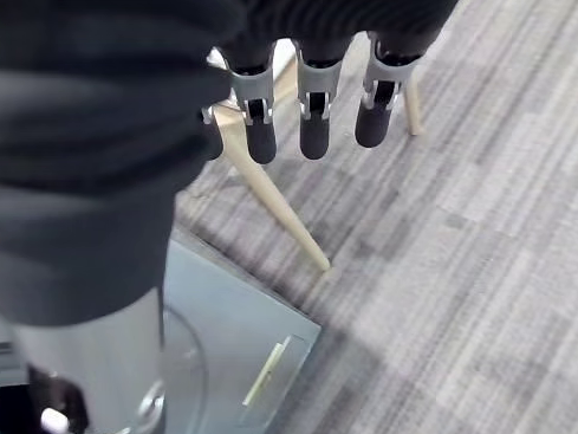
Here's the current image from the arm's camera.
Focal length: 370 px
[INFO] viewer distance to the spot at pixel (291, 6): 7.2 cm
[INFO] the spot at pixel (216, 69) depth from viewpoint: 6.1 cm
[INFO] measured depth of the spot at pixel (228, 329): 39.1 cm
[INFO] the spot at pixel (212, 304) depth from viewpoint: 35.7 cm
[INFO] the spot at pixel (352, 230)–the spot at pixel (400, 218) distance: 8.6 cm
